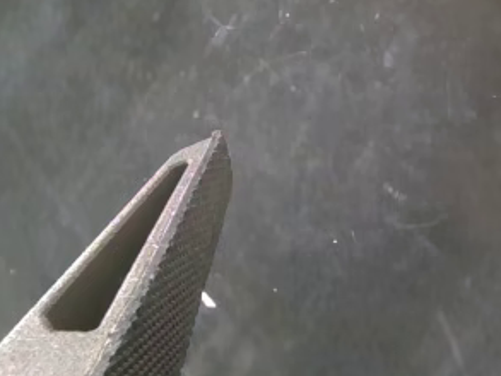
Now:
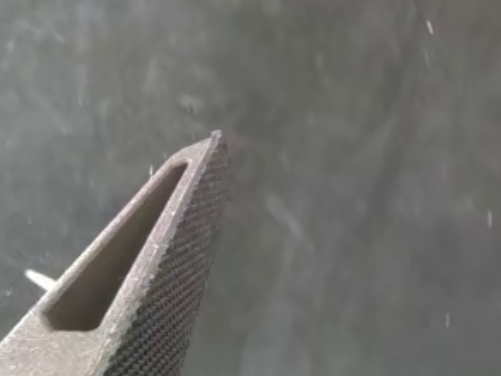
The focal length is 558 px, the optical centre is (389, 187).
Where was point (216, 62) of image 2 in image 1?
[431, 166]
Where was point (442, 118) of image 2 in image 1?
out of view
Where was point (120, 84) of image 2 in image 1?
[334, 151]
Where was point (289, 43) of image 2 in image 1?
out of view
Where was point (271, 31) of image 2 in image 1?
[495, 158]
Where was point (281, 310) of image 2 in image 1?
out of view
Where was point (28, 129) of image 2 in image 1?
[237, 158]
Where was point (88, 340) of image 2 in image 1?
on the gripper
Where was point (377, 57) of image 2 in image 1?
out of view
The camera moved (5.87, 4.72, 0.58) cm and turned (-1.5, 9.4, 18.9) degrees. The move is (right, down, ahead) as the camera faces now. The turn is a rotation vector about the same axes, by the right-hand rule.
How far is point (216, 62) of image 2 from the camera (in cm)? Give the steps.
In image 1: (431, 166)
Lens distortion: small
Corrected for the turn = (431, 166) rotated by (1.5, -9.4, -18.9) degrees = (329, 154)
Parallax in x = 329 - 216 = 113 px
Pixels from centre = 329 - 389 = -60 px
Depth = (focal length * move right - pixels from centre * move ahead) / parallax = (558 * 5.87 - (-60) * 0.58) / 113 = (3275.46 - (-34.8)) / 113 = 3310.26 / 113 = 29.3 cm
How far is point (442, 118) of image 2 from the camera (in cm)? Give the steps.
In image 1: out of view, so can't triangulate
Estimated depth ≈ 25.6 cm
